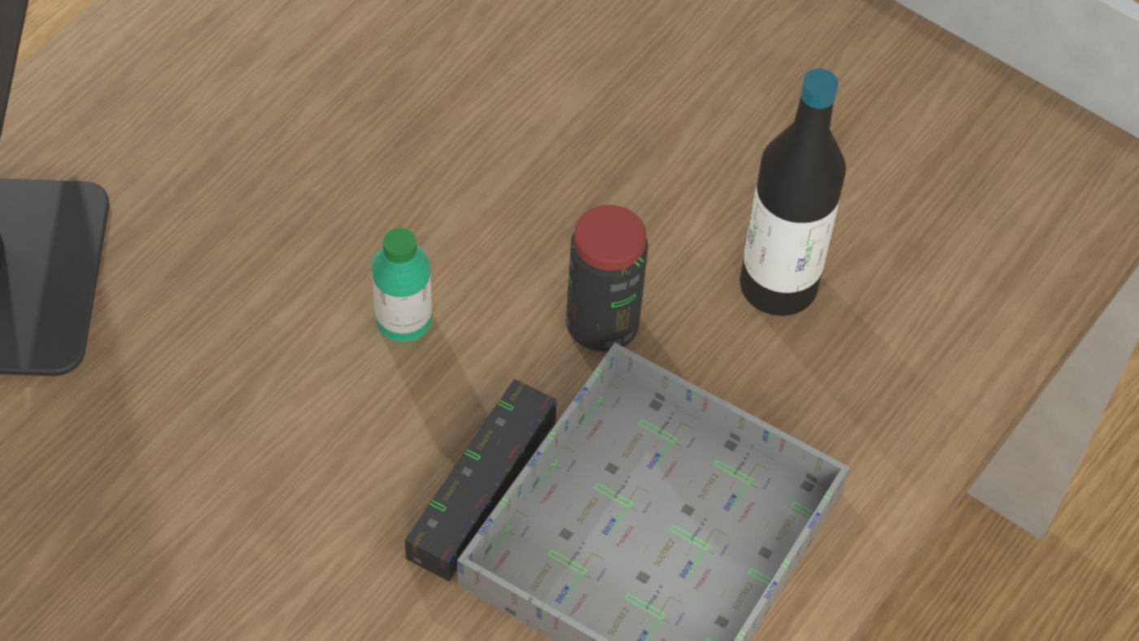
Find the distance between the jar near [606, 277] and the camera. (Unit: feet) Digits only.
6.2
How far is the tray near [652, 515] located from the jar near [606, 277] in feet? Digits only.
0.7
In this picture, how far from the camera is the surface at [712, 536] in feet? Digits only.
6.2
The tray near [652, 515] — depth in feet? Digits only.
6.2
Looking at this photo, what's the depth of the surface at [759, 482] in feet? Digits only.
6.3
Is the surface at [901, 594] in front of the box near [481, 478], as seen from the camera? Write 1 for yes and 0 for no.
0
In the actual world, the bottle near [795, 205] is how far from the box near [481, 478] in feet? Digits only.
1.2
